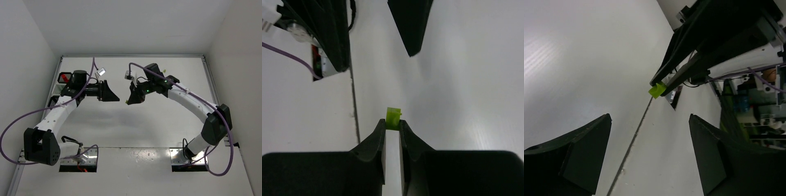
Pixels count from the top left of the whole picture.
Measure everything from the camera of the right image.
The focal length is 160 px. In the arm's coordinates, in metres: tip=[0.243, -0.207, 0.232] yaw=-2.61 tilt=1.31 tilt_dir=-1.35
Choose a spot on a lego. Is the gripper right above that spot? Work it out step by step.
Lego: pixel (656, 90)
Going straight down, the gripper lands at: (559, 133)
Error right in the image ~ 0.026 m
Error up in the image ~ 0.038 m
Image right, in the arm's axes = (cos(yaw), sin(yaw)) = (cos(-2.61), sin(-2.61)) = (-0.862, -0.507)
Image up, in the arm's axes = (-sin(yaw), cos(yaw)) = (0.507, -0.862)
Move = error right * image right + error up * image up = 0.026 * (-0.862, -0.507) + 0.038 * (0.507, -0.862) = (-0.003, -0.046) m
Goal = tip + move = (0.243, -0.207) + (-0.003, -0.046) = (0.240, -0.253) m
Distance to move = sqrt((-0.003)**2 + (-0.046)**2) = 0.046 m
Lined up (within 0.02 m)? 0.046 >= 0.02, so no
